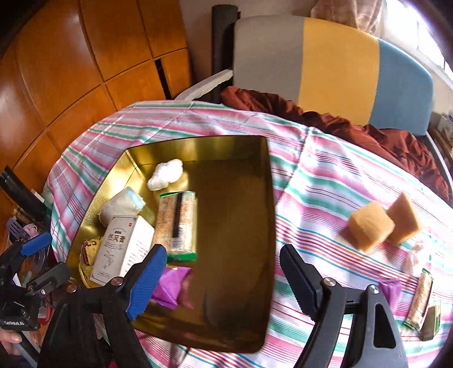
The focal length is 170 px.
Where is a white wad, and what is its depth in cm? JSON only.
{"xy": [166, 176], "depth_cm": 27.0}
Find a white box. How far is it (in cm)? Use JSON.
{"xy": [122, 249], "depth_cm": 16.6}
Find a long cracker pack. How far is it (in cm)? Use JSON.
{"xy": [177, 223], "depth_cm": 21.7}
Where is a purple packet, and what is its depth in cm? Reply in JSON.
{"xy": [171, 287], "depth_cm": 16.3}
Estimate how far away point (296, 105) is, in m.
0.428
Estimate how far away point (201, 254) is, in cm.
21.4
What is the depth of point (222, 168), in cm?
29.6
